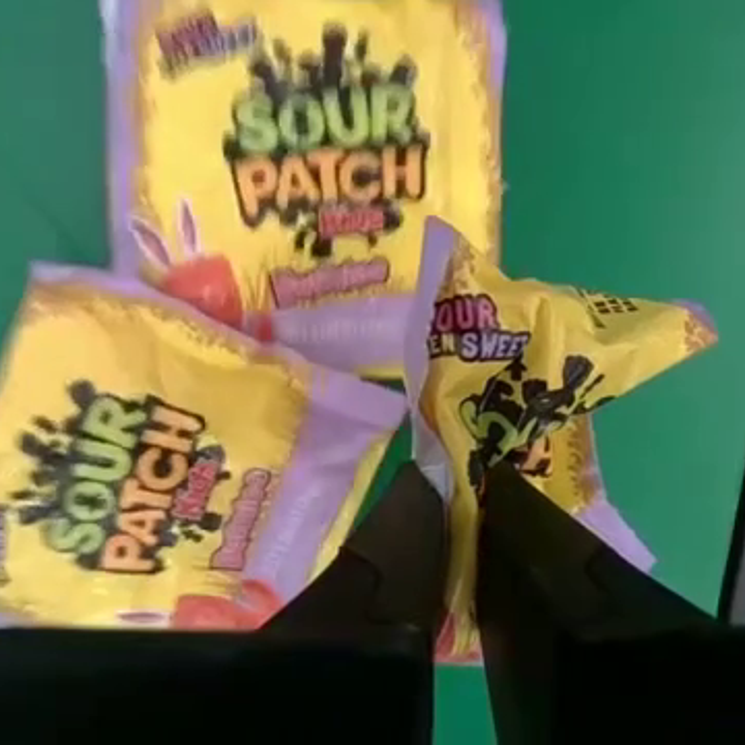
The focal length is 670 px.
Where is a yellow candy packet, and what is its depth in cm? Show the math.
Pixel: (305, 127)
Edge pixels: (110, 188), (499, 188)
Size in pixels = 499 - 110 = 389 px
Physical size ~ 7.8 cm
Depth = focal length * physical size / size in pixels = 670 * 7.8 / 389 = 13.4 cm
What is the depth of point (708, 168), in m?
0.155
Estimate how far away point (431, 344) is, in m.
0.098
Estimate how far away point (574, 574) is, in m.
0.067
